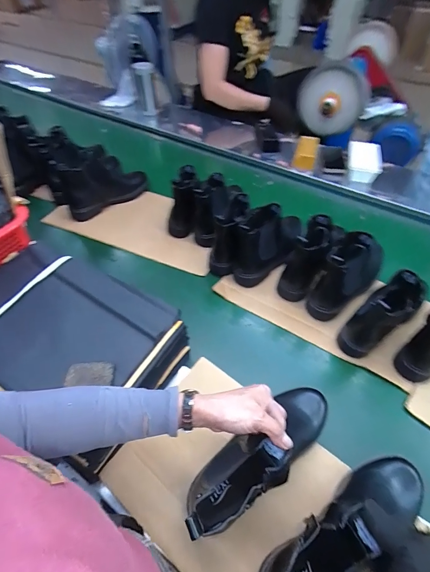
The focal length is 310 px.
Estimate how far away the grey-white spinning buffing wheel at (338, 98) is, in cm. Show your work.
Edges: (333, 60), (333, 135)
True size ≈ 30.3 cm
Size in pixels = 135 − 60 = 75 px
Distance from the camera = focal length × true size / size in pixels = 310 × 30.3 / 75 = 125.2 cm
